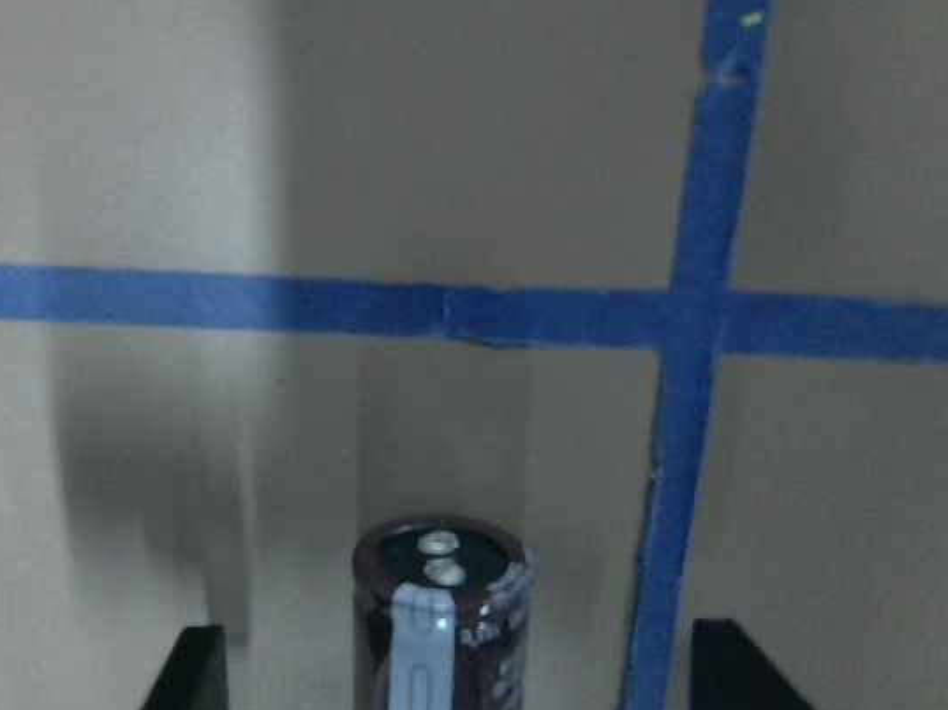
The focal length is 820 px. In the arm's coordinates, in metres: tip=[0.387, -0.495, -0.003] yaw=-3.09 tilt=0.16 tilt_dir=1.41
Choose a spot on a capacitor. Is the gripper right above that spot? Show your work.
Capacitor: pixel (441, 592)
Where the gripper would land: (452, 646)
Gap right in the picture ~ -0.002 m
Gap up in the picture ~ 0.029 m
Picture right, in the arm's axes = (cos(yaw), sin(yaw)) = (cos(-3.09), sin(-3.09)) = (-0.999, -0.052)
Picture up, in the arm's axes = (-sin(yaw), cos(yaw)) = (0.052, -0.999)
Move = gap right * picture right + gap up * picture up = -0.002 * (-0.999, -0.052) + 0.029 * (0.052, -0.999) = (0.004, -0.029) m
New position = tip + move = (0.387, -0.495) + (0.004, -0.029) = (0.391, -0.524) m
Length of the move = sqrt(0.004**2 + (-0.029)**2) = 0.029 m
Lined up (within 0.02 m)? 0.029 >= 0.02, so no
